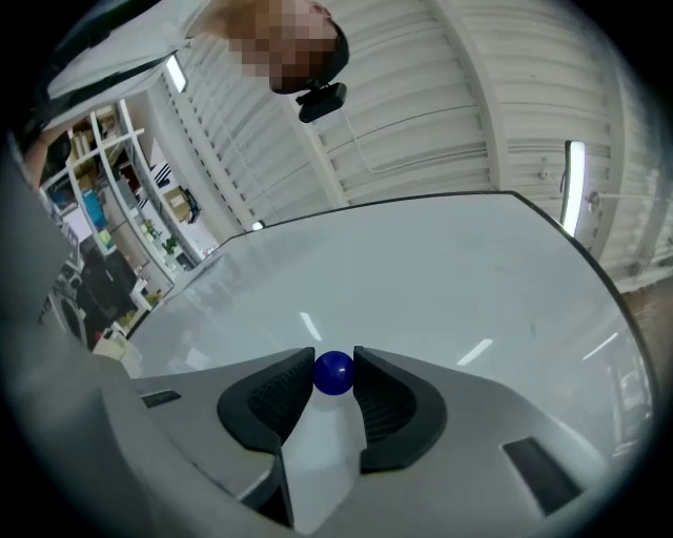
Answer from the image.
Input: What's the depth of point x=313, y=407 in this frame? Report lengths in meters. Tell me briefly.
Output: It's roughly 0.105 meters from the lens.
Input: What's the depth of the shiny magnet at x=334, y=375 in this frame? Report lengths in meters. Tell me briefly.
Output: It's roughly 0.088 meters from the lens.
Input: What's the depth of point x=320, y=415 in this frame? Report lengths in meters. Tell me briefly.
Output: It's roughly 0.098 meters from the lens.
Input: What's the depth of point x=426, y=318 in this frame? Report lengths in meters. Tell me briefly.
Output: It's roughly 0.135 meters from the lens.
